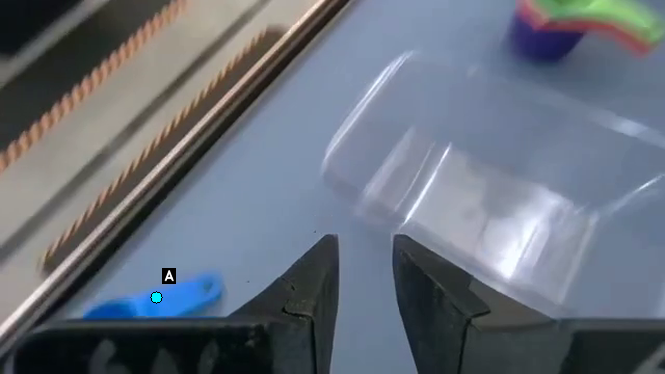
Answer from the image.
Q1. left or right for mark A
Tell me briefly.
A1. Going by the photo, left.

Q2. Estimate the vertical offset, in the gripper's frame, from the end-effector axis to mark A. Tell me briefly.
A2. Jog 5.9 inches down.

